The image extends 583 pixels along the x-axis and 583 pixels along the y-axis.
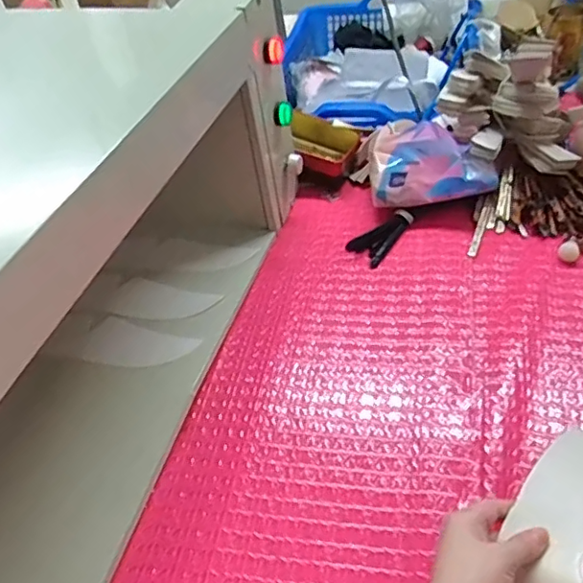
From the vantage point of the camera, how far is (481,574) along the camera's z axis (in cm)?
36.2

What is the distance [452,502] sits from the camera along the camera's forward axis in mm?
469

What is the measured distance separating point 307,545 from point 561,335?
0.318 metres

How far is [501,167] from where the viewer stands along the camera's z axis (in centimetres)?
73.9

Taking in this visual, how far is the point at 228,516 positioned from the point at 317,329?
0.221 metres

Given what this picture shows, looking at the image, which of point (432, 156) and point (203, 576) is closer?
point (203, 576)

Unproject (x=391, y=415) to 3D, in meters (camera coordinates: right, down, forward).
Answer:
(0.093, 0.115, 0.542)

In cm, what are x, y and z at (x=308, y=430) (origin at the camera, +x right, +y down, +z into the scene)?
(1.6, 12.9, 54.5)

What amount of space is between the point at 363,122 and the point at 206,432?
20.37 inches

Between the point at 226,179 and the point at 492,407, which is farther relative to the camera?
the point at 226,179

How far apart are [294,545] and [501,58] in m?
0.786

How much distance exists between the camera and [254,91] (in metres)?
0.643

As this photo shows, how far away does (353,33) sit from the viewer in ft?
4.194

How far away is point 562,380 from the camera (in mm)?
538

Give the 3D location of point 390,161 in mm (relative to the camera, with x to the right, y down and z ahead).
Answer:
(121, -159, 711)

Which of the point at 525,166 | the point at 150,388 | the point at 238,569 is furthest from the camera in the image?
the point at 525,166

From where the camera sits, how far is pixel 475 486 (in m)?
0.474

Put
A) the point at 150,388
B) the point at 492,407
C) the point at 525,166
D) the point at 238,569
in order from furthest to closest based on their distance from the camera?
the point at 525,166
the point at 150,388
the point at 492,407
the point at 238,569

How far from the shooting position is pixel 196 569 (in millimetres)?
467

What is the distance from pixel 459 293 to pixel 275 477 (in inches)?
11.03

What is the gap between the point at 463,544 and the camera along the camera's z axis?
380 millimetres

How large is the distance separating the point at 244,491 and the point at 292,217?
395 millimetres

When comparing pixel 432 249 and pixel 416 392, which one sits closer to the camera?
pixel 416 392
